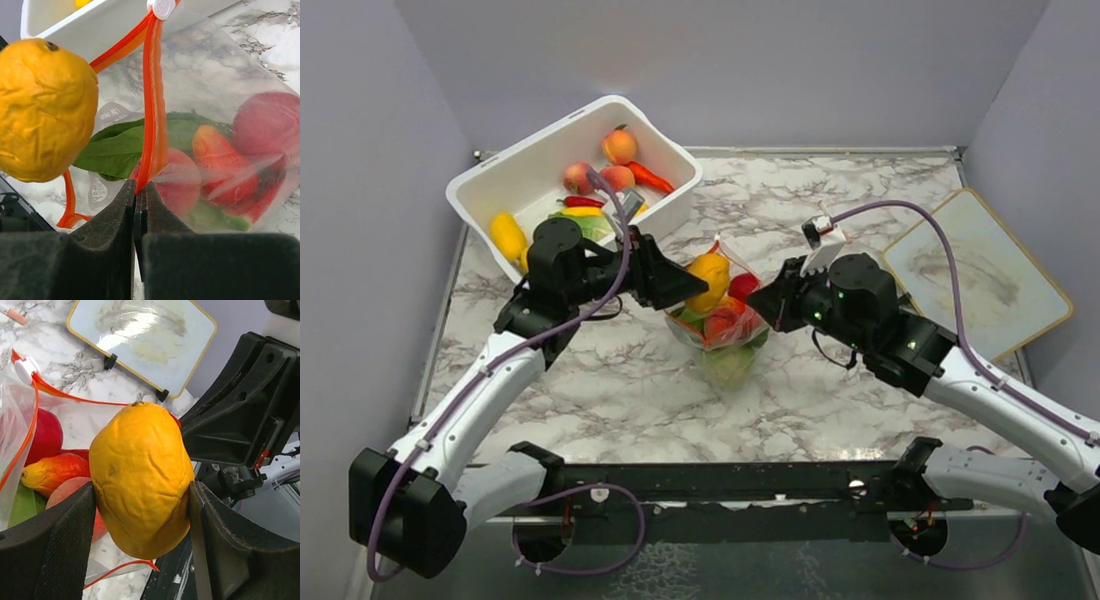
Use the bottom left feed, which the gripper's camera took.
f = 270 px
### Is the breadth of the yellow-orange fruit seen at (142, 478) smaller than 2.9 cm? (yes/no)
no

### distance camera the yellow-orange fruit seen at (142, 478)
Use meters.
Its depth is about 0.127 m.

